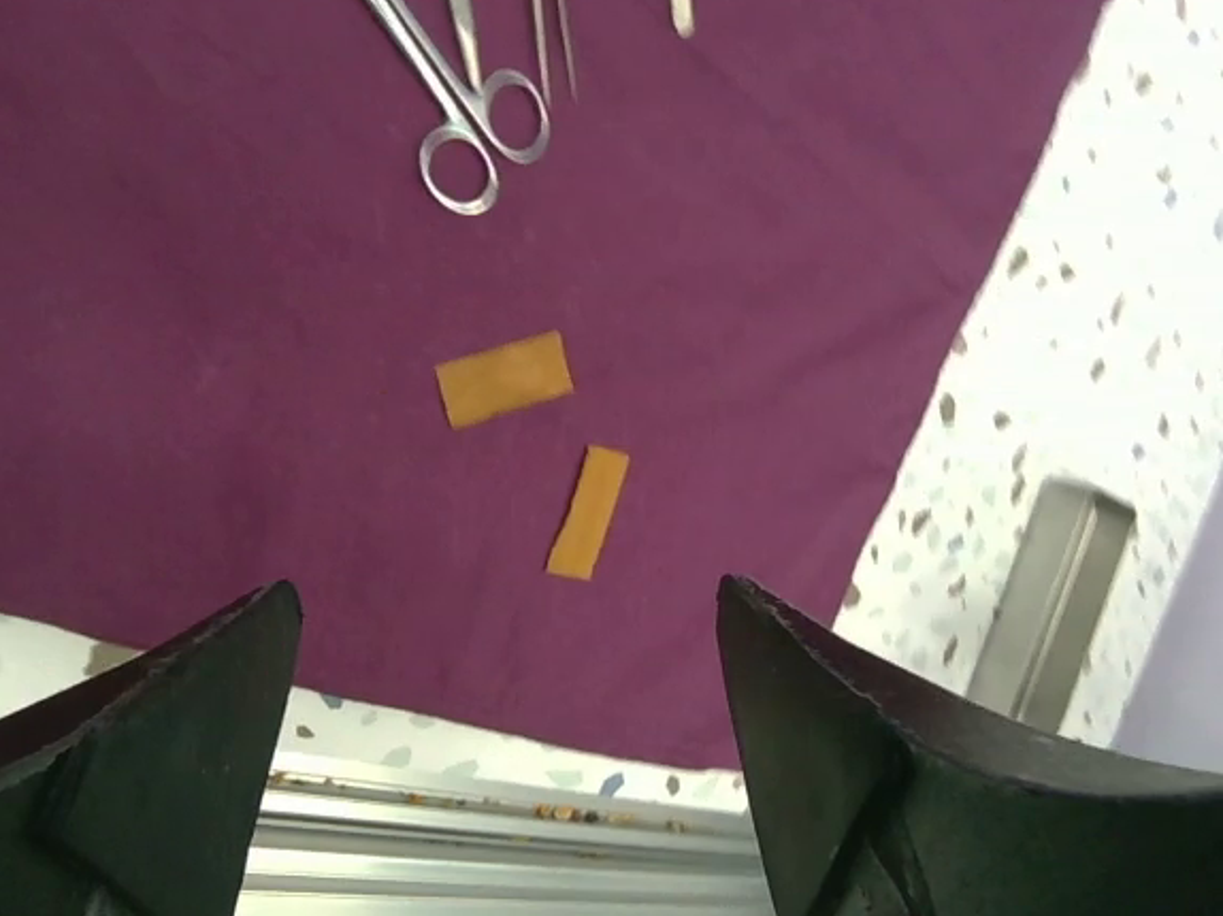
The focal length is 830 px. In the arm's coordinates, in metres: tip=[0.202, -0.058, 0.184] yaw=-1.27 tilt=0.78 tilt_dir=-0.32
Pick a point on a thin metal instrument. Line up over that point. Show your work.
Thin metal instrument: at (467, 124)
Going straight down, the gripper lands at: (284, 422)
Offset right in the picture ~ 0.072 m
Offset up in the picture ~ 0.103 m
Picture right, in the arm's axes = (cos(yaw), sin(yaw)) = (cos(-1.27), sin(-1.27)) = (0.296, -0.955)
Picture up, in the arm's axes = (-sin(yaw), cos(yaw)) = (0.955, 0.296)
Move = offset right * picture right + offset up * picture up = 0.072 * (0.296, -0.955) + 0.103 * (0.955, 0.296) = (0.120, -0.038) m
New position = tip + move = (0.202, -0.058) + (0.120, -0.038) = (0.322, -0.096) m
Distance to move = sqrt(0.120**2 + (-0.038)**2) = 0.126 m
Lined up to begin with (within 0.02 m)? 0.126 >= 0.02, so no
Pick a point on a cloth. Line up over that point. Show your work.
Cloth: at (169, 286)
Going straight down, the gripper lands at: (284, 422)
Offset right in the picture ~ -0.034 m
Offset up in the picture ~ 0.047 m
Picture right, in the arm's axes = (cos(yaw), sin(yaw)) = (cos(-1.27), sin(-1.27)) = (0.296, -0.955)
Picture up, in the arm's axes = (-sin(yaw), cos(yaw)) = (0.955, 0.296)
Move = offset right * picture right + offset up * picture up = -0.034 * (0.296, -0.955) + 0.047 * (0.955, 0.296) = (0.035, 0.046) m
New position = tip + move = (0.202, -0.058) + (0.035, 0.046) = (0.237, -0.012) m
Distance to move = sqrt(0.035**2 + 0.046**2) = 0.058 m
Lined up to begin with (within 0.02 m)? 0.058 >= 0.02, so no
